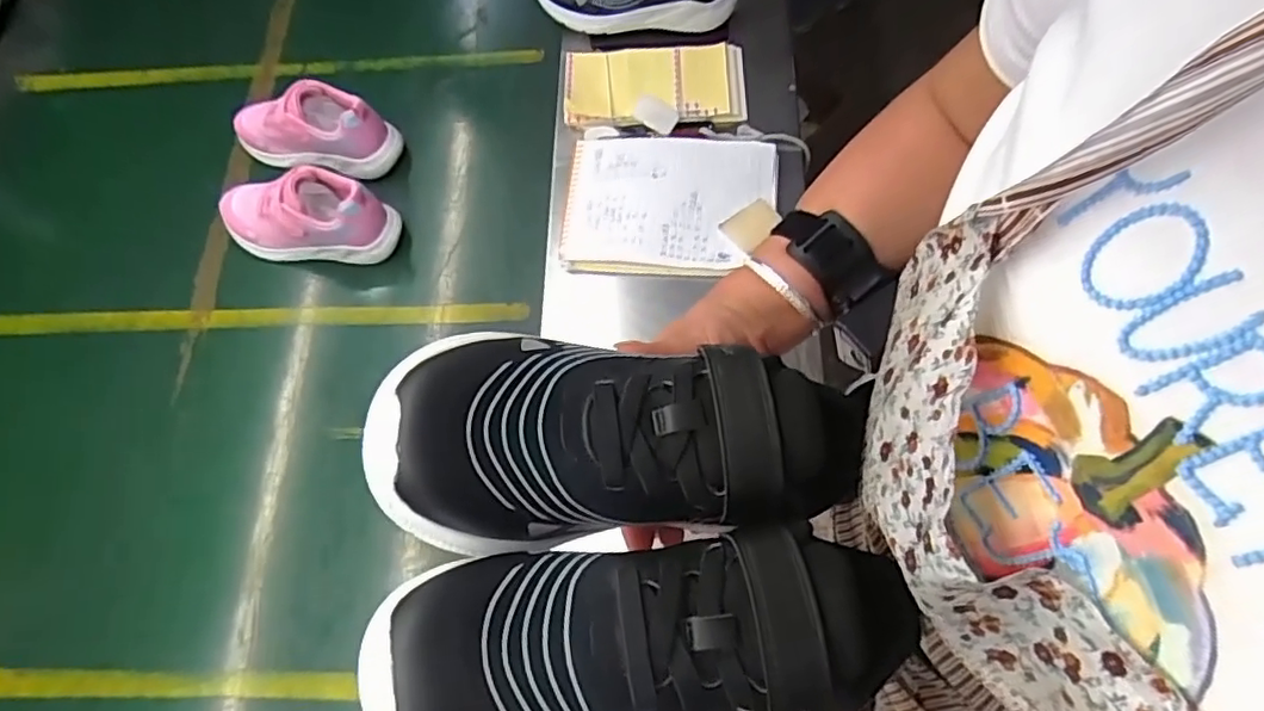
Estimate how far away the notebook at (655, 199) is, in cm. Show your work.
Opposite edges: (568, 192), (775, 203)
Physical span across the line of sight ≈ 21.2 cm
Span in pixels = √((775 − 568)² + (203 − 192)²) = 207 px
Focal length ≈ 690 px
Distance = focal length × physical span / span in pixels = 690 × 21.2 / 207 = 70.7 cm
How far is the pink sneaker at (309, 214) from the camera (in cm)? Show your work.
Opposite edges: (218, 209), (401, 217)
Physical span across the line of sight ≈ 19.4 cm
Span in pixels = √((401 − 218)² + (217 − 209)²) = 183 px
Distance = focal length × physical span / span in pixels = 690 × 19.4 / 183 = 73.1 cm
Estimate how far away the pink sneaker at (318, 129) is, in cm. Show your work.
Opposite edges: (233, 118), (404, 143)
Physical span across the line of sight ≈ 19.5 cm
Span in pixels = √((404 − 233)² + (143 − 118)²) = 173 px
Distance = focal length × physical span / span in pixels = 690 × 19.5 / 173 = 77.8 cm
